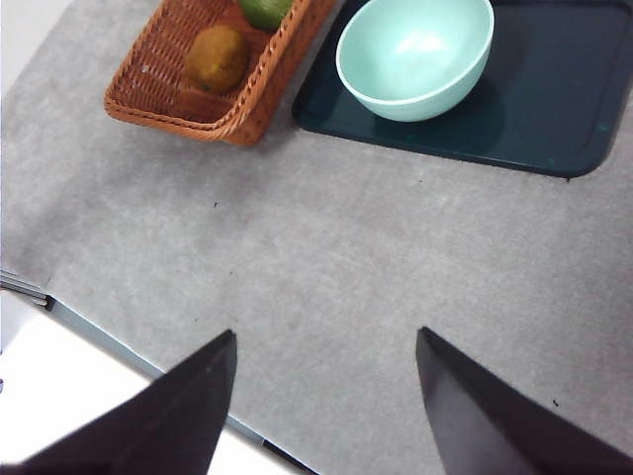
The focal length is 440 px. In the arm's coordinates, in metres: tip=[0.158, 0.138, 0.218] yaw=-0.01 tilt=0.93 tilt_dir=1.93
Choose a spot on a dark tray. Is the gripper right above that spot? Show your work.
Dark tray: pixel (553, 108)
Spot straight below the gripper: (459, 413)
Offset right in the image ≈ 0.097 m
Offset up in the image ≈ 0.208 m
Image right, in the arm's axes = (cos(yaw), sin(yaw)) = (cos(-0.01), sin(-0.01)) = (1.000, -0.010)
Image up, in the arm's axes = (-sin(yaw), cos(yaw)) = (0.010, 1.000)
Move = offset right × image right + offset up × image up = 0.097 × (1.000, -0.010) + 0.208 × (0.010, 1.000) = (0.099, 0.207) m
Target = tip + move = (0.158, 0.138) + (0.099, 0.207) = (0.257, 0.345) m
Distance to move = √(0.099² + 0.207²) = 0.229 m
Lined up (within 0.02 m)? 0.229 ≥ 0.02, so no
